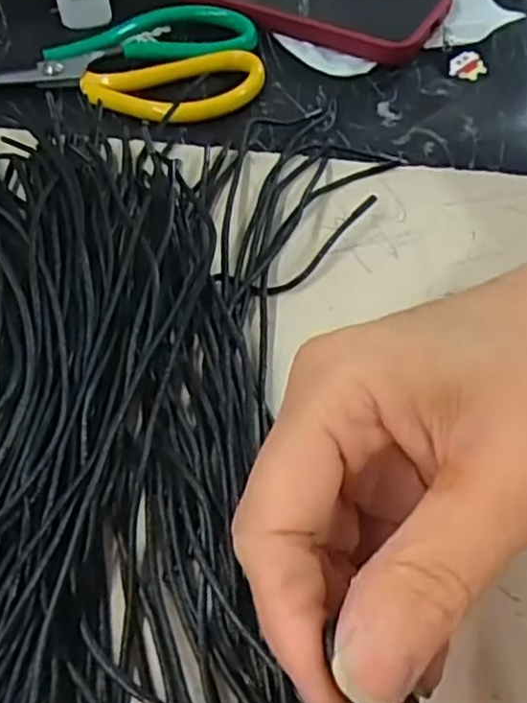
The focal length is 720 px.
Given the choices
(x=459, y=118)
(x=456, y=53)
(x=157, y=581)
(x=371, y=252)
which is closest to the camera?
(x=157, y=581)

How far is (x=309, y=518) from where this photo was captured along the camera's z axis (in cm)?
15.7

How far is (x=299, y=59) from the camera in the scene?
0.437 meters

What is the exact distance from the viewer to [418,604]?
15.0cm

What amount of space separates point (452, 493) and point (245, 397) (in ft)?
0.380

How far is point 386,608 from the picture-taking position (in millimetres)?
150

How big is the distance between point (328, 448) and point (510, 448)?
3.8cm

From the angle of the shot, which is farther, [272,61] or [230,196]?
[272,61]

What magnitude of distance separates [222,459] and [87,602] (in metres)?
0.060

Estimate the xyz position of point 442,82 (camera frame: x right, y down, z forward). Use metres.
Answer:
(0.103, -0.156, 0.417)

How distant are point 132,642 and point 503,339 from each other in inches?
5.42

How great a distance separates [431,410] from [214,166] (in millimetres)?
206

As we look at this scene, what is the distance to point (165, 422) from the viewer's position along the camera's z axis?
25.1cm

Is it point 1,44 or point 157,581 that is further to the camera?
point 1,44

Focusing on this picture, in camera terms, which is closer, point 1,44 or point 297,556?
point 297,556

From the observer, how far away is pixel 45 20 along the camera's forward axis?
0.463 meters

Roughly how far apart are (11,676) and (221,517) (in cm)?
7.4

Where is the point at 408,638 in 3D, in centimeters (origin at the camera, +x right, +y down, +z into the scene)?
(2.9, 5.8, 14.9)

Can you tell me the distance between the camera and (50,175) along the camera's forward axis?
0.310 metres

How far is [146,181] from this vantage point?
0.328 meters

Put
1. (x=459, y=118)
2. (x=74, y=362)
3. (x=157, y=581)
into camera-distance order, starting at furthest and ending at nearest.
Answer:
(x=459, y=118) > (x=74, y=362) > (x=157, y=581)

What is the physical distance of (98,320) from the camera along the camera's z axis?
10.47 inches

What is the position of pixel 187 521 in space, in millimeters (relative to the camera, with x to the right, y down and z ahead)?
(-24, 54, 231)
